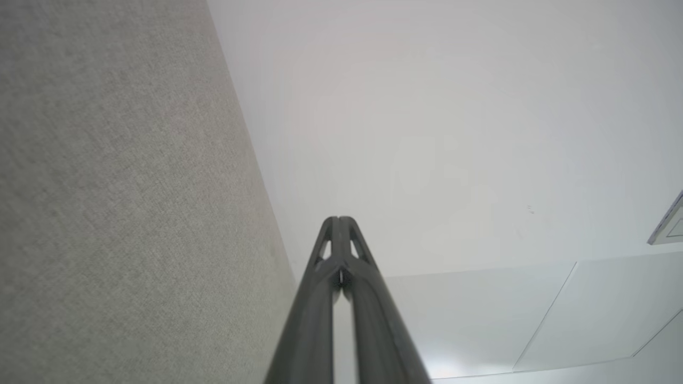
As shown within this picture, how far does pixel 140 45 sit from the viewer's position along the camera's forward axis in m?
0.185

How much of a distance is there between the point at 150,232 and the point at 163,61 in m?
0.137

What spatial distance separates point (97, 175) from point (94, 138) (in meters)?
0.021

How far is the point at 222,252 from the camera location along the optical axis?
25.2 cm

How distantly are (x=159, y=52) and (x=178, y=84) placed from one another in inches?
1.06

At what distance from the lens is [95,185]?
5.63 inches

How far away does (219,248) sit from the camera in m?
0.248

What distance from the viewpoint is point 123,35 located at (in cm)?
17.1

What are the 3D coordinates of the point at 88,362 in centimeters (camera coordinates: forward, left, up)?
(12.9, 13.4, -9.7)

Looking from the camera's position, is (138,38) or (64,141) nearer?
(64,141)

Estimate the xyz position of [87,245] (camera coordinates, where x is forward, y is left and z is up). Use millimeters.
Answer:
(136, 138, -35)

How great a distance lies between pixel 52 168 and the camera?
122 millimetres

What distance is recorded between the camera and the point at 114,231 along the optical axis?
0.152 metres

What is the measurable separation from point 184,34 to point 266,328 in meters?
0.334

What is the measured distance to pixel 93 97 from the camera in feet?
0.479

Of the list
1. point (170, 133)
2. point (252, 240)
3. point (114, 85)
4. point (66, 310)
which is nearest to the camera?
point (66, 310)

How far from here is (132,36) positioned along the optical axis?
179mm

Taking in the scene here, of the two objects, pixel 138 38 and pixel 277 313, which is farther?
pixel 277 313

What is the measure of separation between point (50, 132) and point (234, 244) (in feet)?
0.591

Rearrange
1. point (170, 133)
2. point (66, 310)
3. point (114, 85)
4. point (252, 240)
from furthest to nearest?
point (252, 240) > point (170, 133) > point (114, 85) > point (66, 310)

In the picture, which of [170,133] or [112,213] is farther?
[170,133]

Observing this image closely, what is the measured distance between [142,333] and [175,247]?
0.060m

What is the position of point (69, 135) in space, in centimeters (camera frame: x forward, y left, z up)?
(13.1, 14.3, 2.5)
